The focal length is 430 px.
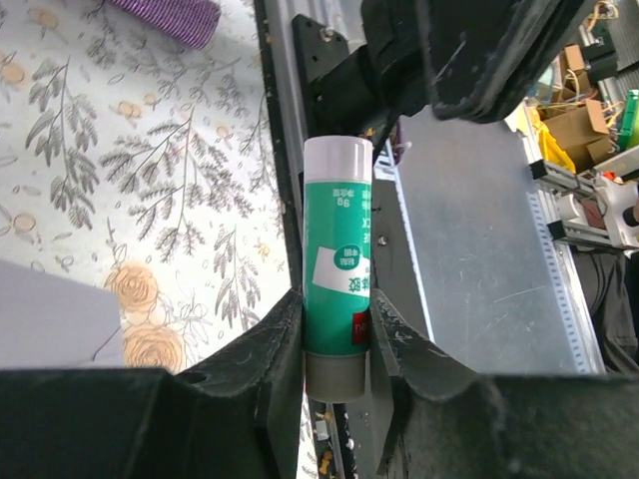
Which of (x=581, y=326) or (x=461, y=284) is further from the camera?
(x=581, y=326)

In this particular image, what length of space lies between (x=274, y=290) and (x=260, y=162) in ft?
0.344

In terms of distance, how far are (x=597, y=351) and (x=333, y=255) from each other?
74.8 centimetres

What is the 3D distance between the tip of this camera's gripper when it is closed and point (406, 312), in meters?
0.266

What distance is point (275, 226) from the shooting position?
1.110 feet

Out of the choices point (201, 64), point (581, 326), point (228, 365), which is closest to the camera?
point (228, 365)

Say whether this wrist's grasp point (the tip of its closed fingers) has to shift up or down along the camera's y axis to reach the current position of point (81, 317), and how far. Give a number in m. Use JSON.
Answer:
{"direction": "down", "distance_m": 0.021}

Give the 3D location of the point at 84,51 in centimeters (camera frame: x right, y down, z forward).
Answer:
(-15.0, -12.1, 28.3)

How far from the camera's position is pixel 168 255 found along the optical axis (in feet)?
0.908

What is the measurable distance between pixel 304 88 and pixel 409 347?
34.6 cm

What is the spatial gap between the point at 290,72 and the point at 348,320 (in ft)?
1.088

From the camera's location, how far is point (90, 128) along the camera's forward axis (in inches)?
10.65

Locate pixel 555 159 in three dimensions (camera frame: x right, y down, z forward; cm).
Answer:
(153.0, -52.0, 269.1)

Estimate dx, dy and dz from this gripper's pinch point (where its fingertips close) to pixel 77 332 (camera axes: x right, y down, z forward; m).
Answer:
(-0.132, 0.029, 0.080)

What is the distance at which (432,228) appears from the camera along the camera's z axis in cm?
47.3

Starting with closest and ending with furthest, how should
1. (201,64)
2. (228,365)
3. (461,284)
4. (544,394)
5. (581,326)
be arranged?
(544,394)
(228,365)
(201,64)
(461,284)
(581,326)

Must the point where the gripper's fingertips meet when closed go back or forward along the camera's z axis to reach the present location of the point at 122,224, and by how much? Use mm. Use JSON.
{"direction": "forward", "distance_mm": 116}

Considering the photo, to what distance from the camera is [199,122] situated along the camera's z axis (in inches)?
12.70

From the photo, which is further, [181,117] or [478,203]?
[478,203]

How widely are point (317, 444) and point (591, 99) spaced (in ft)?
10.971

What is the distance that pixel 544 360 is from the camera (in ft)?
1.807

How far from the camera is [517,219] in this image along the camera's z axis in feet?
2.063

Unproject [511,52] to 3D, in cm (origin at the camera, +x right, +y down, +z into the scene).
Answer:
(4.0, -3.9, 8.8)

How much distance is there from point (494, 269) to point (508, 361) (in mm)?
115

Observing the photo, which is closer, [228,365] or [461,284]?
[228,365]

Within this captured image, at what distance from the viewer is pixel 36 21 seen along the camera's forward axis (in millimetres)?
270

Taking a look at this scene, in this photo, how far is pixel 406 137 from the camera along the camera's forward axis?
0.495 metres
